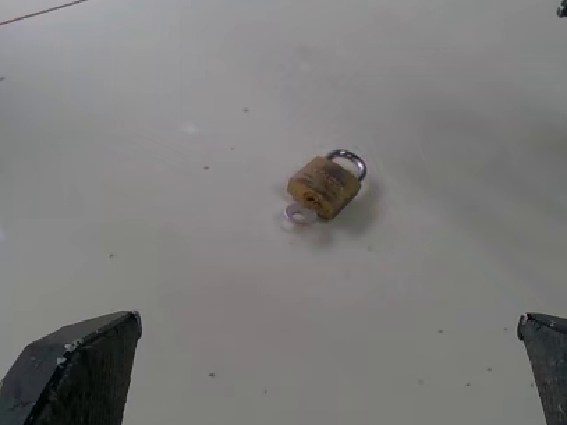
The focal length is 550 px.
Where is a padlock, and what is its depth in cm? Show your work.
Location: (322, 188)
Opposite edges: (303, 167), (343, 206)
Size in pixels = sqrt((343 - 303)^2 + (206 - 167)^2) = 56 px
True size: about 2.4 cm
Depth = focal length * true size / size in pixels = 550 * 2.4 / 56 = 23.6 cm
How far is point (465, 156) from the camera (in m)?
0.27
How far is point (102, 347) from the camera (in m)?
0.08
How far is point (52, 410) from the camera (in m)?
0.07
